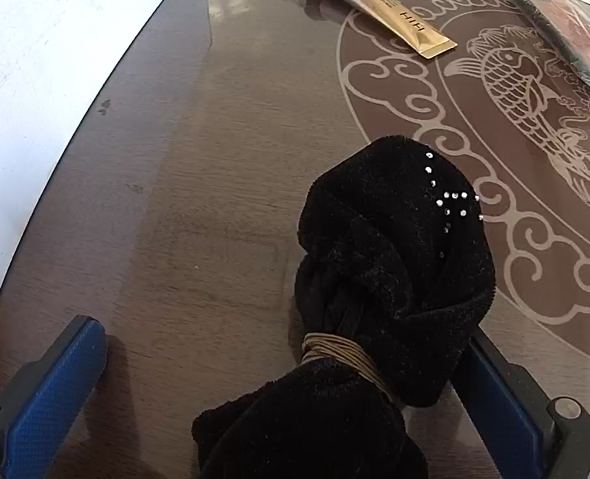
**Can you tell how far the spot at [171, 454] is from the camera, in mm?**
99 mm

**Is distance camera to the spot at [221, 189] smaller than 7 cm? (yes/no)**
no

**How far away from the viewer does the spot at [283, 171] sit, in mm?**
151 mm

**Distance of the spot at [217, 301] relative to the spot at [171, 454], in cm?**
5.0 cm

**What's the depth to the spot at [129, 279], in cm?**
12.5 cm

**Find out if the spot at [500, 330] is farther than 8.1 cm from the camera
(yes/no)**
yes

